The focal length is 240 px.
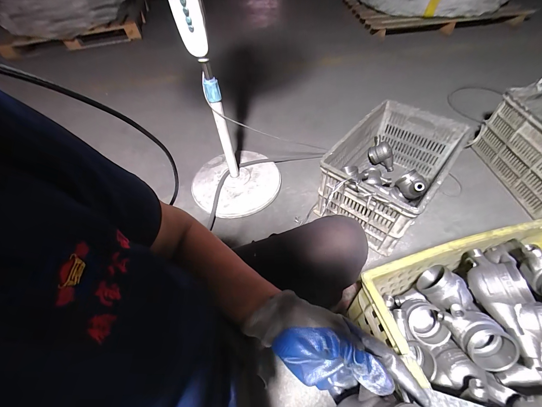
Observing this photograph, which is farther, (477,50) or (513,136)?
(477,50)

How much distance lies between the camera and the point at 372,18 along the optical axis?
1.51 meters

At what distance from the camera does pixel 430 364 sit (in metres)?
0.47

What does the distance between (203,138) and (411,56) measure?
1186 millimetres

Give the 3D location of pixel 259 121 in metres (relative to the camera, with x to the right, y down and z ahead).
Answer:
(-0.068, -0.503, 1.492)

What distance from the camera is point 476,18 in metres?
1.59

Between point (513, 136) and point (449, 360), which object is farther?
point (513, 136)

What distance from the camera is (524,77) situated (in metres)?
1.14

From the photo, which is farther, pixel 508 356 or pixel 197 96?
pixel 197 96

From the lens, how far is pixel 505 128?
3.036 ft

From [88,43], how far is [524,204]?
2.46 m

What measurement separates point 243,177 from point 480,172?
99.0 centimetres

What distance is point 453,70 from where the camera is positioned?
4.149 ft

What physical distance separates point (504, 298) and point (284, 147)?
96.7 cm

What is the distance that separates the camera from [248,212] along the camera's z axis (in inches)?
38.02

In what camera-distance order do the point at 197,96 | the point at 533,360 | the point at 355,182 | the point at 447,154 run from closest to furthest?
the point at 533,360 → the point at 355,182 → the point at 447,154 → the point at 197,96

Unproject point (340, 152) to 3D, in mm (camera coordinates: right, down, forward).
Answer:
(236, -173, 831)

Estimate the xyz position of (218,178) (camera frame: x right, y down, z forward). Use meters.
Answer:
(-0.225, -0.105, 1.037)

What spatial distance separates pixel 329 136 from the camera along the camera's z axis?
1.53 m

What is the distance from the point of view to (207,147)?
4.326 ft

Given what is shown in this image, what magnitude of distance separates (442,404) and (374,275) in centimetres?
20.4

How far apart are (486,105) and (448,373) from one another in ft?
4.55

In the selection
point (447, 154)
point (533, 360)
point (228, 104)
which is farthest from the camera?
point (228, 104)
